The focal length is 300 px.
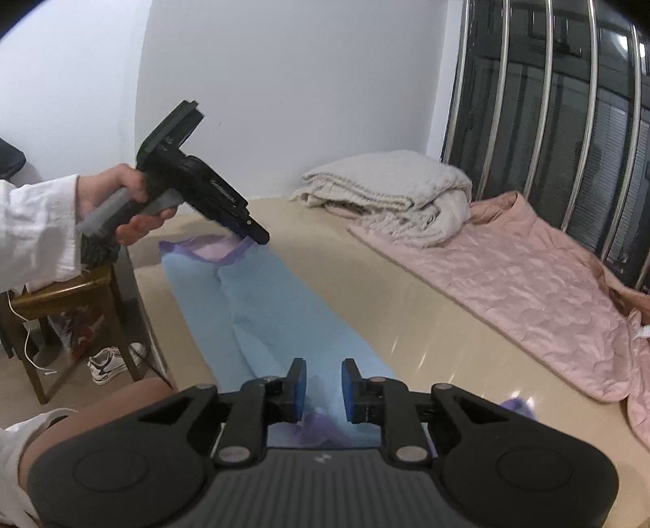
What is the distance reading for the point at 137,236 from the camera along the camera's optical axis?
0.286 metres

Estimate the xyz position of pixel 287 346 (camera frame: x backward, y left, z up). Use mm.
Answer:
(-240, 31, -42)

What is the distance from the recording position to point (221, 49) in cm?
39.6

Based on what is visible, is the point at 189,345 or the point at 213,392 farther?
the point at 189,345

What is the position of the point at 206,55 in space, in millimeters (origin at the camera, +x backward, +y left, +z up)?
(-387, 215, 433)

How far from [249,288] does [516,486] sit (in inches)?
11.61

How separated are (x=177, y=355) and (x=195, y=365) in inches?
0.78

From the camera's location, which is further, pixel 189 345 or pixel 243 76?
pixel 243 76

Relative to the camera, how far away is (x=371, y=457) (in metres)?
0.056

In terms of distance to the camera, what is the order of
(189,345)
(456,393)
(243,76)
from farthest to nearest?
(243,76) → (189,345) → (456,393)

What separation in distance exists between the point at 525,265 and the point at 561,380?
315mm

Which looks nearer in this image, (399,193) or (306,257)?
(306,257)

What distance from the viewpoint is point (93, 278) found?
2.109 ft

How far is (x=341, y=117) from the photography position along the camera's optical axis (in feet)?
2.130

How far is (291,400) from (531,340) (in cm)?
30.3

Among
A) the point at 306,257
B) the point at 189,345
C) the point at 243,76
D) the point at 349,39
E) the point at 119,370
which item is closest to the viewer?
the point at 189,345

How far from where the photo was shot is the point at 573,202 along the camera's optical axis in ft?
1.780

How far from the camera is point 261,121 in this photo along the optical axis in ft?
1.760

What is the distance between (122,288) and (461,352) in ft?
4.235

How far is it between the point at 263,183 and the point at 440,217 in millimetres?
376

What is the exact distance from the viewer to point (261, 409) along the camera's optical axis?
7.7 cm

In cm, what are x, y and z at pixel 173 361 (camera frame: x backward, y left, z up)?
(-20.9, 11.8, -5.2)

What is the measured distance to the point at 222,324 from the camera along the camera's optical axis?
0.832 ft
